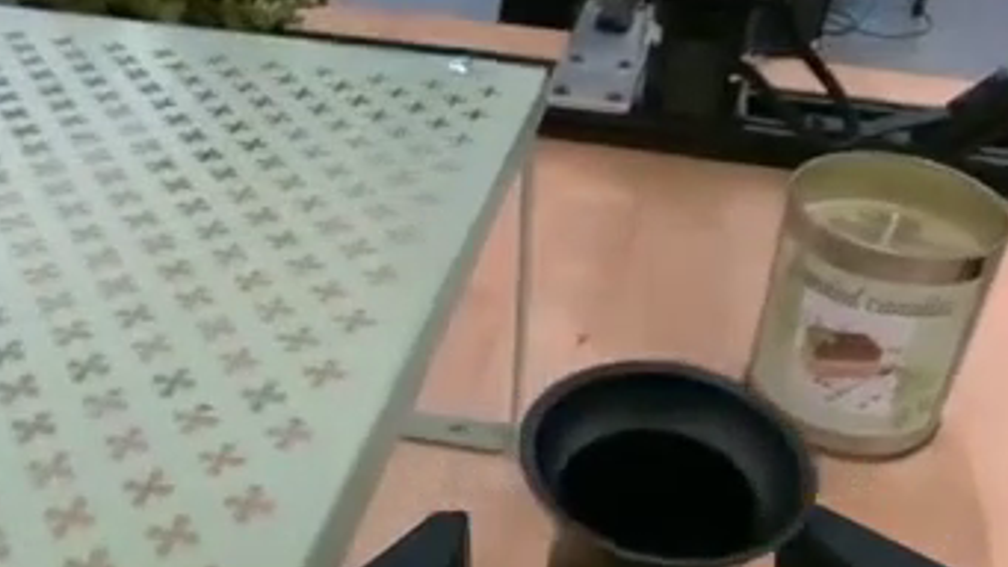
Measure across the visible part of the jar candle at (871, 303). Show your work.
Real size ~ 7.1 cm
Edge pixels: (774, 266), (967, 339)
Apparent size = sqrt((967 - 774)**2 + (339 - 266)**2) = 206 px
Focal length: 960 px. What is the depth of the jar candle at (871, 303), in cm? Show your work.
Distance = focal length * real size / apparent size = 960 * 7.1 / 206 = 33.1 cm
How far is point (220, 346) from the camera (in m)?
0.171
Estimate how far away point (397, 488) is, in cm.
33.7
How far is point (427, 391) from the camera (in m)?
0.376
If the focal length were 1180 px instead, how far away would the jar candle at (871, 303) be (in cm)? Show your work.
Distance = focal length * real size / apparent size = 1180 * 7.1 / 206 = 40.7 cm
